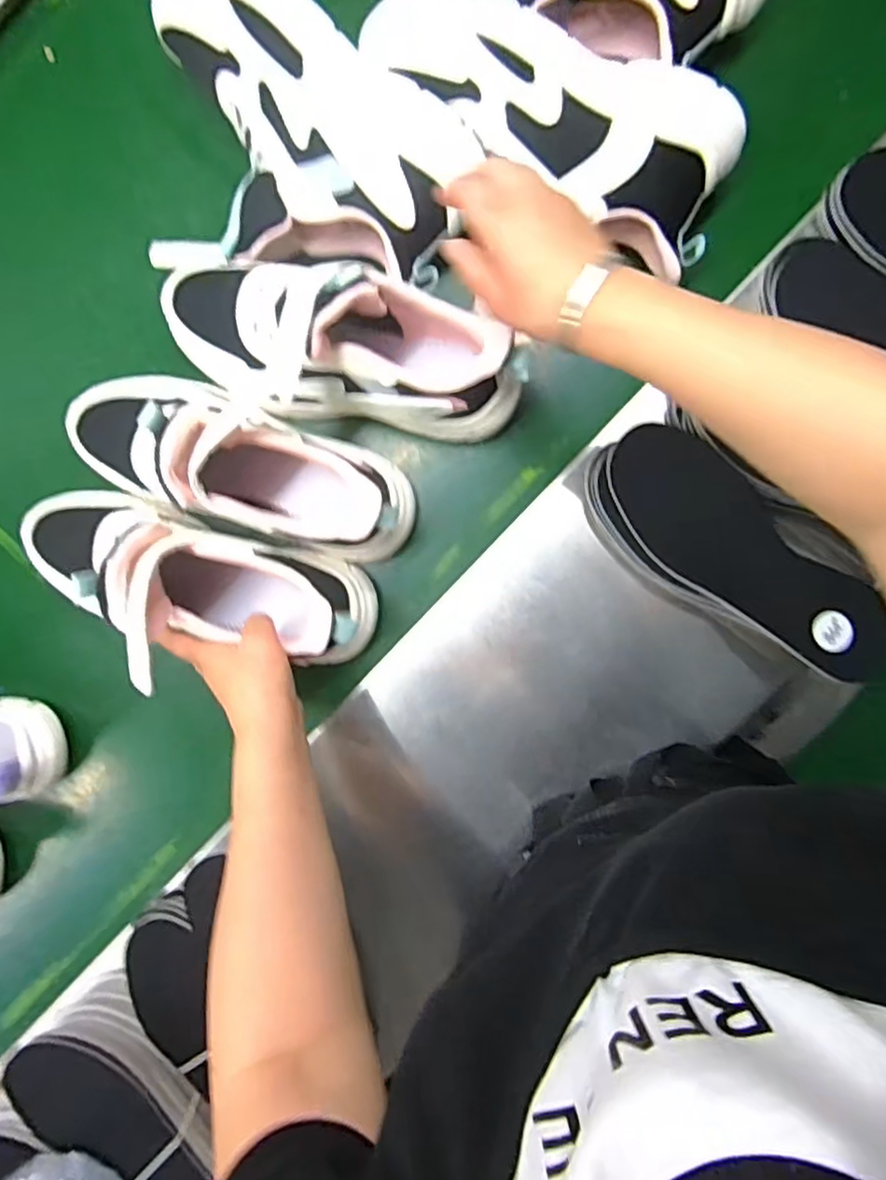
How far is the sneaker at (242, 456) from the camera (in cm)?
46.5
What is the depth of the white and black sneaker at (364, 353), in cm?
45.3
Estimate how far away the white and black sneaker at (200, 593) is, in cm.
46.1
